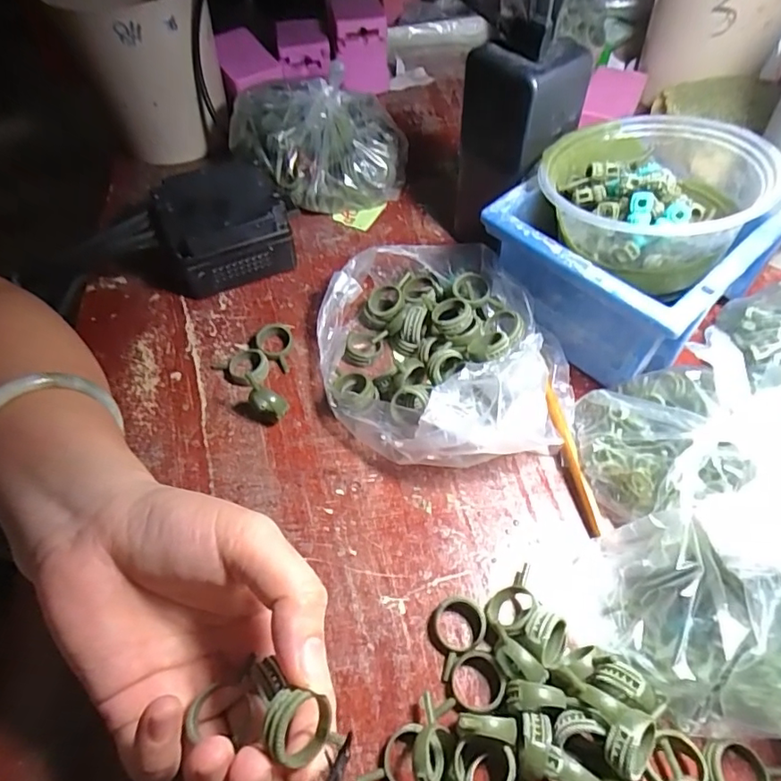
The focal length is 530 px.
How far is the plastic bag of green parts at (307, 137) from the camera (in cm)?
41.6
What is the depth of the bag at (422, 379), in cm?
31.2
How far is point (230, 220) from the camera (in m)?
0.347
